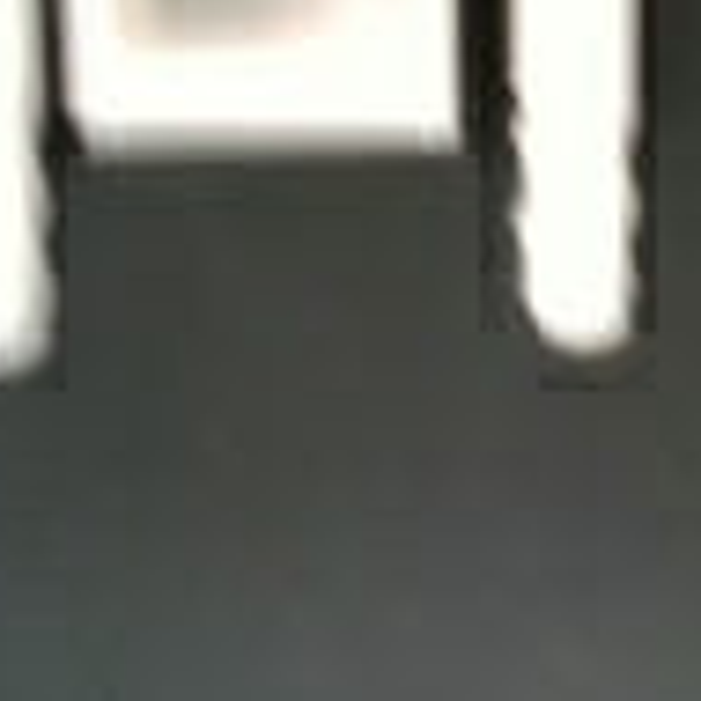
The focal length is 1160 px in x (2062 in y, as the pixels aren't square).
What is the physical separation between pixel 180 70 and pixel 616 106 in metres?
0.049

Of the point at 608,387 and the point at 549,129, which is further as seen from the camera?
the point at 608,387

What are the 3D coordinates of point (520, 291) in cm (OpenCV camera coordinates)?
(2.3, -0.5, 15.9)

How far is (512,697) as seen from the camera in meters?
0.167

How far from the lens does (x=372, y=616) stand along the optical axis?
16.6cm

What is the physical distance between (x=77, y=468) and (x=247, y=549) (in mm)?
23

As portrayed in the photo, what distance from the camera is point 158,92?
129 millimetres

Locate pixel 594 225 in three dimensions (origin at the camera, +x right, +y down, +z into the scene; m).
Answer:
(0.029, -0.008, 0.137)

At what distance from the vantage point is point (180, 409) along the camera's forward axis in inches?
6.42

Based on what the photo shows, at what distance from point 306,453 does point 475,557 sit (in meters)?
0.025

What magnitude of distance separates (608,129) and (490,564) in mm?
45

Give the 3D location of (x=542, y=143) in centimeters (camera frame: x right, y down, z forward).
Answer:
(2.2, -1.4, 13.6)

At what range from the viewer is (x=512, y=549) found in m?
0.164

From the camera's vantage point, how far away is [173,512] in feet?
0.542

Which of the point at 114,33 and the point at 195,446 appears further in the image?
the point at 195,446

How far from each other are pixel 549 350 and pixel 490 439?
0.011 meters

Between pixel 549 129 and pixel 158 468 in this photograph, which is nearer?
pixel 549 129

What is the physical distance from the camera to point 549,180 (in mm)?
136

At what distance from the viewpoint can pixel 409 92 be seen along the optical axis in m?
0.128

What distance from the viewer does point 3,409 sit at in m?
0.164
